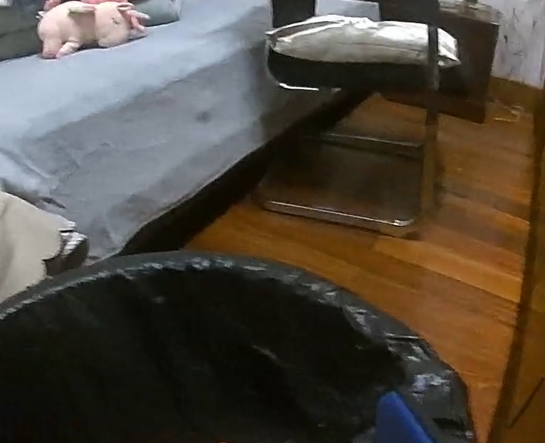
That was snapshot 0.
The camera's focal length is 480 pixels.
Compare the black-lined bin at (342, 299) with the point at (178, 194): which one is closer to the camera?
the black-lined bin at (342, 299)

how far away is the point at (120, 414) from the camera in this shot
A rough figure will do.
0.33 m

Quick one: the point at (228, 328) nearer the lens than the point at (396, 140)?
yes

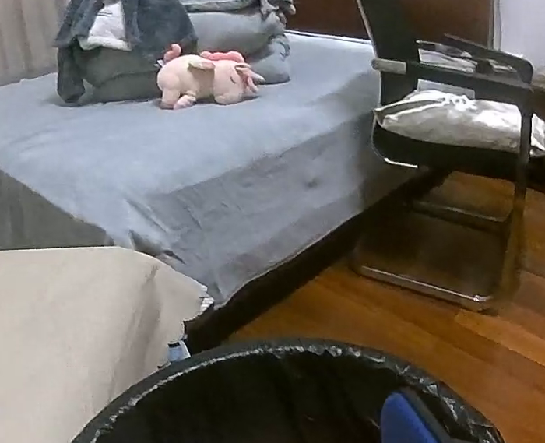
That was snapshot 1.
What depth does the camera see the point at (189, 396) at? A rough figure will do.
0.40 m

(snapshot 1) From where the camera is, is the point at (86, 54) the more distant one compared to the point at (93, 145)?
yes

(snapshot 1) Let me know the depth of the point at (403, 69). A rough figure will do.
1.09 m

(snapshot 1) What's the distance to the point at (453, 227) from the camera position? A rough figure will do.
1.62 m

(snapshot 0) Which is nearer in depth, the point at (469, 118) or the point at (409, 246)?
the point at (409, 246)

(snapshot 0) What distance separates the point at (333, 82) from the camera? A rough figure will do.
1.10 m

